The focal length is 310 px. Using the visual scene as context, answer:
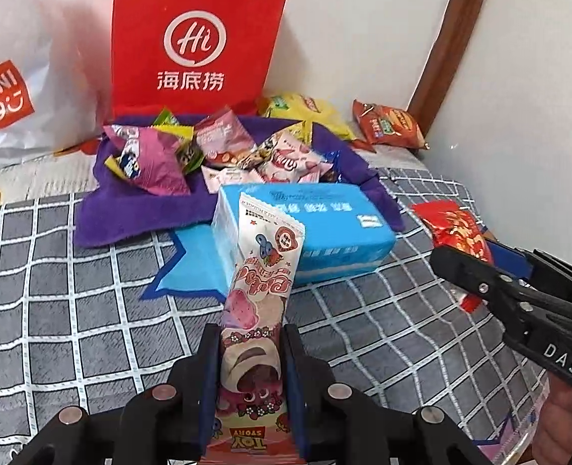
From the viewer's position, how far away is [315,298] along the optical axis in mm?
275

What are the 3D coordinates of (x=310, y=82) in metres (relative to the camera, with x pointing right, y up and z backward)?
(0.056, 0.306, -0.581)

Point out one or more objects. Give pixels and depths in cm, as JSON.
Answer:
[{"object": "purple towel", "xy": [135, 217], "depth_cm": 24.7}, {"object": "grey checked bedspread", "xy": [3, 307], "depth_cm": 16.9}, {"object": "red paper bag", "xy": [194, 40], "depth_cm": 34.6}]

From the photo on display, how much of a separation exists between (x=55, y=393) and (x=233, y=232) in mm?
183

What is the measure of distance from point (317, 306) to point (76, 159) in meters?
0.35

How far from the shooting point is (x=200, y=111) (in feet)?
1.39

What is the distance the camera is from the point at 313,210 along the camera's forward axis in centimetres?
27.1

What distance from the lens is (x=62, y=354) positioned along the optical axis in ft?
0.55

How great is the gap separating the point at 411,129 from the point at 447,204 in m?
0.56

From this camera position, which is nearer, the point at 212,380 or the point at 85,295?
the point at 212,380

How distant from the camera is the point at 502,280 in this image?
0.12 meters

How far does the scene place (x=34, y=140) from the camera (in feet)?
0.97

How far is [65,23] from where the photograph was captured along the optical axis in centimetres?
26.2

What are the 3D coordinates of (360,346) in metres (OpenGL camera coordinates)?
(0.066, -0.097, -0.249)

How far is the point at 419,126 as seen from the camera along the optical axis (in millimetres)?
728

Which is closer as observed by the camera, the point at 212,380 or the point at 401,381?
the point at 212,380

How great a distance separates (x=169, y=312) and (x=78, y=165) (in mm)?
257

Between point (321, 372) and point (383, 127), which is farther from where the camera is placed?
point (383, 127)
